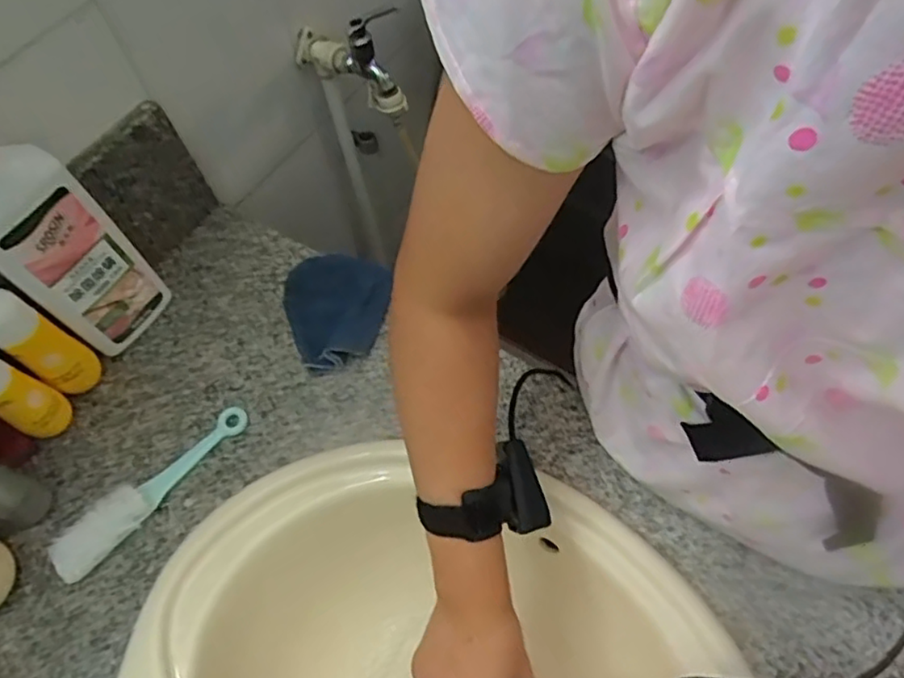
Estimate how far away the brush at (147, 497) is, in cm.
58.5
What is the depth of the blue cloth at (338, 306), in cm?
67.3
